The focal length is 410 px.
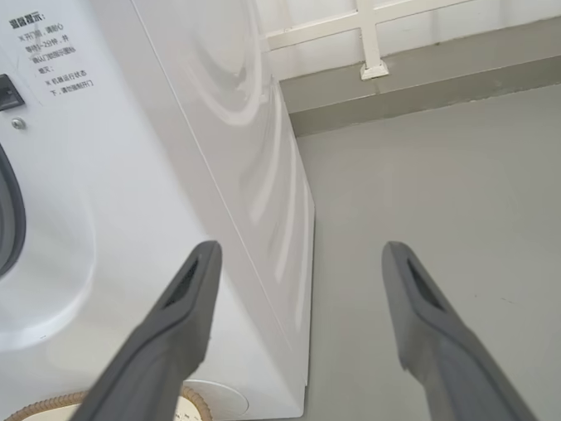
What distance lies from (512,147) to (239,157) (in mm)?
621

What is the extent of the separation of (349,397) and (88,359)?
307 millimetres

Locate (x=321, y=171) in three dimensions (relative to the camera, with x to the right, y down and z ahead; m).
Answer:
(0.091, -0.088, 0.915)

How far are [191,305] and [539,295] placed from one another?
1.922 ft

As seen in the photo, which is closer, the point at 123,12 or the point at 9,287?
the point at 123,12

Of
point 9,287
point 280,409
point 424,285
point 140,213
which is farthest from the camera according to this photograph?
point 280,409

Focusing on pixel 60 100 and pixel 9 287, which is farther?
pixel 9 287

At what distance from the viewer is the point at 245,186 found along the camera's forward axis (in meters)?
0.406

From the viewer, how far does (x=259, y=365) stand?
422mm

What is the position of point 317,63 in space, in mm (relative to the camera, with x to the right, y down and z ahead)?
(99, -390, 1058)

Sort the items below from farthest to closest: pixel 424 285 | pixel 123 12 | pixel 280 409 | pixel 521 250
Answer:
pixel 521 250 → pixel 280 409 → pixel 123 12 → pixel 424 285

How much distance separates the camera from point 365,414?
49.1 cm

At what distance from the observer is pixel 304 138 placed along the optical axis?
103.3cm

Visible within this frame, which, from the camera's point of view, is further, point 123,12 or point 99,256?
point 99,256

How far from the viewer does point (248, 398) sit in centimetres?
47.1

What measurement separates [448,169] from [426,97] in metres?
0.231

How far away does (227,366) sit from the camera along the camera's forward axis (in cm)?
42.9

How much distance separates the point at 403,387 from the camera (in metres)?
0.502

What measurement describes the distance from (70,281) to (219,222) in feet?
0.530

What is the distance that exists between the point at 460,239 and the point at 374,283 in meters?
0.158

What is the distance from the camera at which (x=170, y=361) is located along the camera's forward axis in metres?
0.074

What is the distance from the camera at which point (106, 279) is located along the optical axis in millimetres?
352

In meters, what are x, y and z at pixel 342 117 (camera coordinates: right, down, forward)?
(0.152, -0.228, 0.985)
